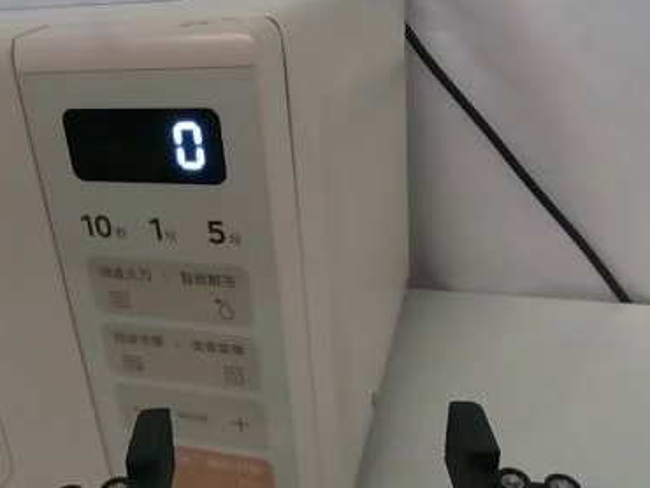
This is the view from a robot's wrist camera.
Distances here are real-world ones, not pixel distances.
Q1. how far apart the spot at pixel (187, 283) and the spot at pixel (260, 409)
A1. ~5.3cm.

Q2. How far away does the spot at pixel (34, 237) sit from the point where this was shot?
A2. ~23.5cm.

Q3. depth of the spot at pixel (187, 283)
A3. ~22.7cm.

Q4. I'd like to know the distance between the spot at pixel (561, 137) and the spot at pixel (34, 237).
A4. ~36.0cm.

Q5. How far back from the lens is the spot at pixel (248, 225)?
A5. ~21.2cm.

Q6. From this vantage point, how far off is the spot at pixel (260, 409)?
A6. ~24.4cm.

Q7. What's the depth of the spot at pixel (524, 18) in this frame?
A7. ~43.9cm.

